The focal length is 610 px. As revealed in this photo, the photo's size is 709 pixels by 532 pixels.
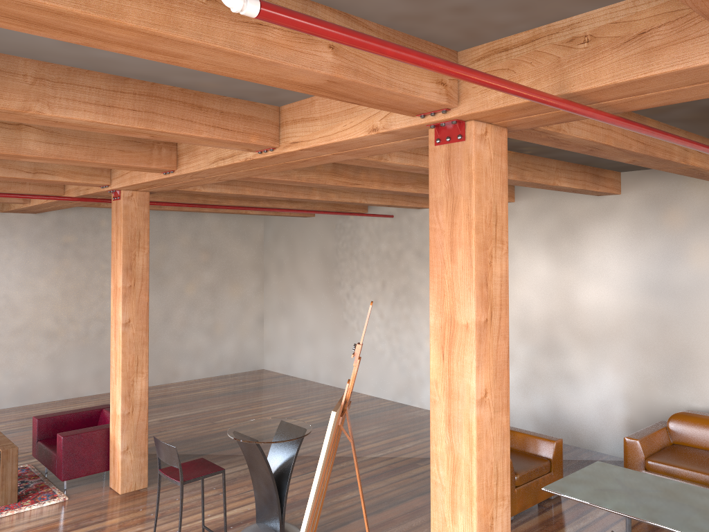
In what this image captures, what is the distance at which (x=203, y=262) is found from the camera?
39.4 feet

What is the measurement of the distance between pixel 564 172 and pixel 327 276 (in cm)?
581

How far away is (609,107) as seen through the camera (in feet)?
8.99

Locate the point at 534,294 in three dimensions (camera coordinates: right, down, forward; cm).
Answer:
(240, 76, 816)

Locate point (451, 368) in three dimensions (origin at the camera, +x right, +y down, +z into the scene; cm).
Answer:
(48, 66, 307)

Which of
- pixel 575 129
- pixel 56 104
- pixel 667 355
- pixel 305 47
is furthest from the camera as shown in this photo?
pixel 667 355

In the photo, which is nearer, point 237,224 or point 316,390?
point 316,390

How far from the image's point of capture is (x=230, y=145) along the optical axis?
12.9 ft

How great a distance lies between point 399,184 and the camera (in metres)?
6.88

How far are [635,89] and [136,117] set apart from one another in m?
2.49

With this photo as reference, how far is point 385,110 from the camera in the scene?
117 inches

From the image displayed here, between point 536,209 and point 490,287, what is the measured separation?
5.43m

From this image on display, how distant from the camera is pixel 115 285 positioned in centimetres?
636

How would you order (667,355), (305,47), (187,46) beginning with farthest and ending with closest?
(667,355) → (305,47) → (187,46)

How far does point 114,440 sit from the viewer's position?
6.31m

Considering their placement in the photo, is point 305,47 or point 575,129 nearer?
point 305,47

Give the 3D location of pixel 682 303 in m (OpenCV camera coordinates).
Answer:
(3.63, 0.72, 6.79)

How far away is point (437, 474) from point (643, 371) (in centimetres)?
494

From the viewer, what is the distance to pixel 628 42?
2.32 m

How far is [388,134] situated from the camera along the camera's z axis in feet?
11.1

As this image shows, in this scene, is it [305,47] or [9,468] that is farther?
[9,468]

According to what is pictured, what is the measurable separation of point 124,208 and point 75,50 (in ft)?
11.7

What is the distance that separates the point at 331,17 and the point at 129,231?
180 inches
